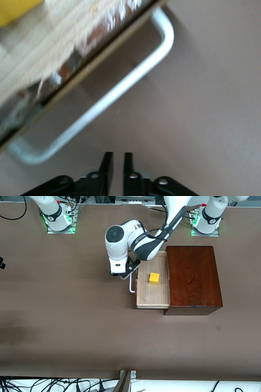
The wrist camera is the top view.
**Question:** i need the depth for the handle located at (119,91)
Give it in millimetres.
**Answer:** 218 mm

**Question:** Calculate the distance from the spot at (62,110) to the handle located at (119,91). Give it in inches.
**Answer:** 4.9 in

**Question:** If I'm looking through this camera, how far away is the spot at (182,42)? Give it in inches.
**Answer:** 10.7 in

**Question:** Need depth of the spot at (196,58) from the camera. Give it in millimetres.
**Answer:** 274 mm

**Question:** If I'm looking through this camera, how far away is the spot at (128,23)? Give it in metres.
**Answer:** 0.109 m

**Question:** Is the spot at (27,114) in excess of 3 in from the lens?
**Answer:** Yep

